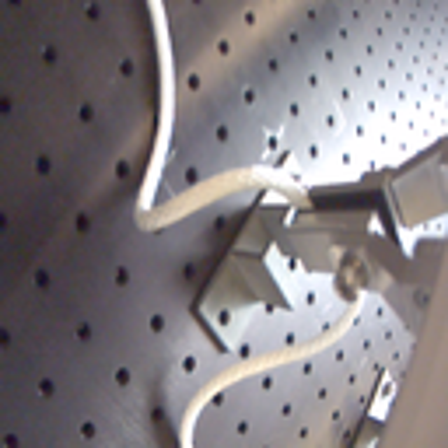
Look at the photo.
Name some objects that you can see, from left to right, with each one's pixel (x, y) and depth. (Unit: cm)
1. white cable: [166, 68]; 15.8 cm
2. metal bracket: [253, 271]; 17.9 cm
3. white cable: [257, 176]; 13.3 cm
4. metal bracket: [372, 425]; 27.4 cm

